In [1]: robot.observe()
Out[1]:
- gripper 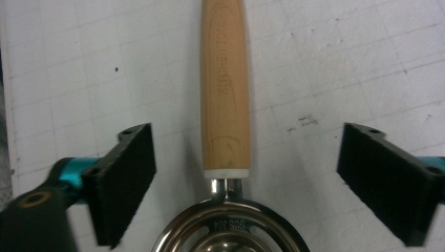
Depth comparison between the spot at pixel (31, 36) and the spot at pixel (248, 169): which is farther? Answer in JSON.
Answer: {"answer": "spot at pixel (31, 36)"}
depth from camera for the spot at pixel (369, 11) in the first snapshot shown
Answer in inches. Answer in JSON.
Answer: {"answer_in": 4.8}
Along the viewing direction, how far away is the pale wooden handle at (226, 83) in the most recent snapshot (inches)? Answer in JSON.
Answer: {"answer_in": 4.0}
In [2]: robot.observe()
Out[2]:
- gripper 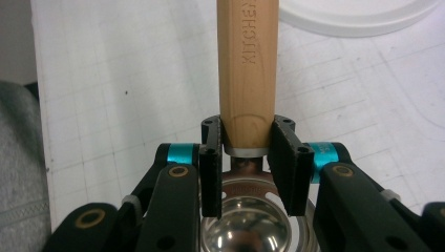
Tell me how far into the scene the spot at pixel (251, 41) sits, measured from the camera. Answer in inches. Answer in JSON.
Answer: {"answer_in": 3.5}
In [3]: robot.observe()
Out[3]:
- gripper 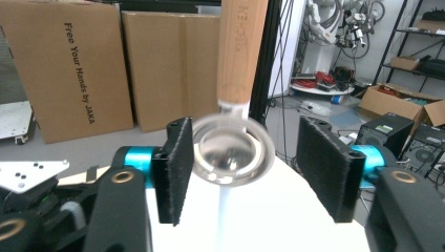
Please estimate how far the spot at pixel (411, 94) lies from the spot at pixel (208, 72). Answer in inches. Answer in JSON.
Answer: {"answer_in": 79.8}
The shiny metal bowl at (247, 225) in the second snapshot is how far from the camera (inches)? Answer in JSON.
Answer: {"answer_in": 3.4}
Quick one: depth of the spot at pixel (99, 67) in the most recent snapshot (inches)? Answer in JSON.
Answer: {"answer_in": 64.9}
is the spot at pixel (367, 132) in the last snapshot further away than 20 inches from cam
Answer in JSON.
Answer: {"answer": true}
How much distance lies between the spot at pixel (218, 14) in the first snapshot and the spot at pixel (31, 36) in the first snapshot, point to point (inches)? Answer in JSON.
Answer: {"answer_in": 4.7}
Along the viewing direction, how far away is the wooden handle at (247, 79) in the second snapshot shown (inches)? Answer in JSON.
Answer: {"answer_in": 3.6}
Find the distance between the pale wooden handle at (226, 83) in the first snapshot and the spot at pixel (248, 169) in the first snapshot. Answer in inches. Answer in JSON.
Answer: {"answer_in": 1.5}
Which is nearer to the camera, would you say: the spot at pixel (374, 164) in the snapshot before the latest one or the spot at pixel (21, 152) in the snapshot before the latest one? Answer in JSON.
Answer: {"answer": "spot at pixel (374, 164) in the snapshot before the latest one"}
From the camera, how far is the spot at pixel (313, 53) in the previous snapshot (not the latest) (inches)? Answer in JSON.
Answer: {"answer_in": 7.3}
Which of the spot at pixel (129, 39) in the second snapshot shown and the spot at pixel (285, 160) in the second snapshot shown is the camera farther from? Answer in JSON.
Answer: {"answer": "spot at pixel (129, 39) in the second snapshot shown"}
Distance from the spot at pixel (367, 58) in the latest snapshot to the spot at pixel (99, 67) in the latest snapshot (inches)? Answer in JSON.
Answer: {"answer_in": 118.9}
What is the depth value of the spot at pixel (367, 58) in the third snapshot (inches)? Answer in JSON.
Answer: {"answer_in": 113.1}
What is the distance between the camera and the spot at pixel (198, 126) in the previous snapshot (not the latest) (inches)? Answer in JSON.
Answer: {"answer_in": 6.8}
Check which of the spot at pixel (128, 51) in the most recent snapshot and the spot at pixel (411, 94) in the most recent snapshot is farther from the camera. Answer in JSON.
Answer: {"answer": "spot at pixel (411, 94) in the most recent snapshot"}
